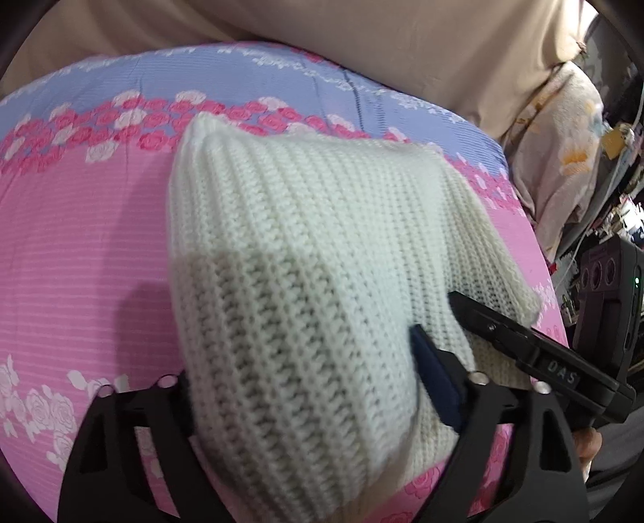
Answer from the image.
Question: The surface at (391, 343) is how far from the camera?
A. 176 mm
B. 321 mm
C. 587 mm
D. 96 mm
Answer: D

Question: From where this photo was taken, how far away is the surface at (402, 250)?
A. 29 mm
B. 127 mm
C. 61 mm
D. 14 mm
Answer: B

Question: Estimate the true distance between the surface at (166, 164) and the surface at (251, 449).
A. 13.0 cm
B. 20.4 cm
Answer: B

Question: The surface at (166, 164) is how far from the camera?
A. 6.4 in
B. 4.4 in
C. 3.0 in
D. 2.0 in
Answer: A

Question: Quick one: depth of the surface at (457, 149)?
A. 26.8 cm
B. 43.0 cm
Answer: B

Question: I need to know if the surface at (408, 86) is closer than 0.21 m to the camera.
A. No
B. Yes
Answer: A

